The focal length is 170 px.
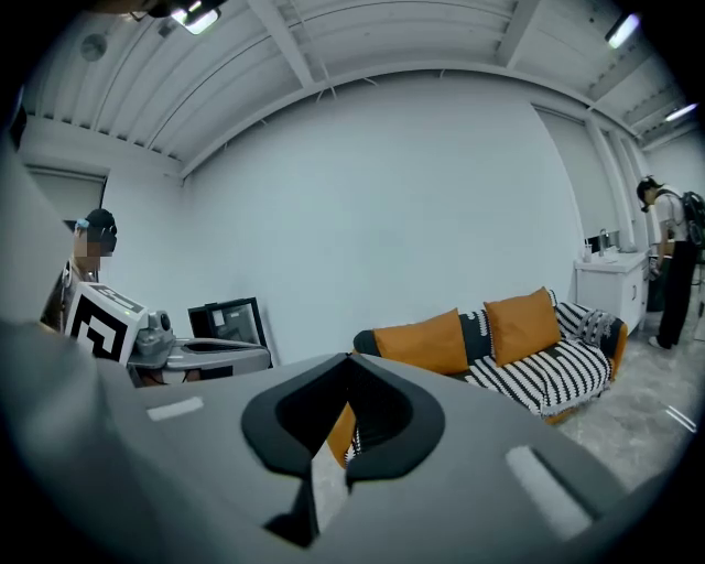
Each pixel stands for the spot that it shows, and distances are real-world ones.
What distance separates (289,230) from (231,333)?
2.953ft

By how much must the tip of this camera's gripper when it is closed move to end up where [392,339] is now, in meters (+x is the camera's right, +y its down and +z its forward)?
(0.226, 0.280, 0.780)

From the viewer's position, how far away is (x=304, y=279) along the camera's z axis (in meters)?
1.22

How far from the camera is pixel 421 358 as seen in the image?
820mm

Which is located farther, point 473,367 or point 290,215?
point 290,215

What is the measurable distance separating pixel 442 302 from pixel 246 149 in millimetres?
2271

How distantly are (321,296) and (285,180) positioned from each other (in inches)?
39.41

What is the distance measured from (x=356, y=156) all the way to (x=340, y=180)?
0.22 m

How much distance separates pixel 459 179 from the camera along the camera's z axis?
92.0cm

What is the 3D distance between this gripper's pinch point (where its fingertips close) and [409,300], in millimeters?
1034

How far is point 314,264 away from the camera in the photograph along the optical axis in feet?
3.91

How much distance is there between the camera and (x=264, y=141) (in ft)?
4.01

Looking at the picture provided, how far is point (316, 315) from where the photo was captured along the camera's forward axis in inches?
48.04

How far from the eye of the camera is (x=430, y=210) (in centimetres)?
99.0

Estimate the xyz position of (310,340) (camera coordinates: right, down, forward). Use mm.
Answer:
(-343, 482, 1252)

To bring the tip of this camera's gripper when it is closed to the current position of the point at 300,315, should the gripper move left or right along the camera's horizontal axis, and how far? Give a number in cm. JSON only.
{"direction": "left", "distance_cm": 40.8}

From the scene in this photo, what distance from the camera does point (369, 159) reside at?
1043mm

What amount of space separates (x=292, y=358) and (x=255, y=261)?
0.90 metres

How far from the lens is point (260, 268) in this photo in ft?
4.28

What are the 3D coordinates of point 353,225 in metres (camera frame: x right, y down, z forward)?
(-0.002, -0.377, 1.109)

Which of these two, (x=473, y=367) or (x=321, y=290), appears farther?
(x=321, y=290)

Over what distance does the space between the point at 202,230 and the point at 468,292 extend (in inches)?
103.37

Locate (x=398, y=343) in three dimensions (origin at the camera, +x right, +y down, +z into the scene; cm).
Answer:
(24.7, 34.8, 87.0)

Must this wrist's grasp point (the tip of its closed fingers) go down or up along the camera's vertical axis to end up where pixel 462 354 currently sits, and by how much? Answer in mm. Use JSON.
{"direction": "down", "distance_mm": 367}

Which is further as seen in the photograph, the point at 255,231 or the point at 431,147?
the point at 255,231
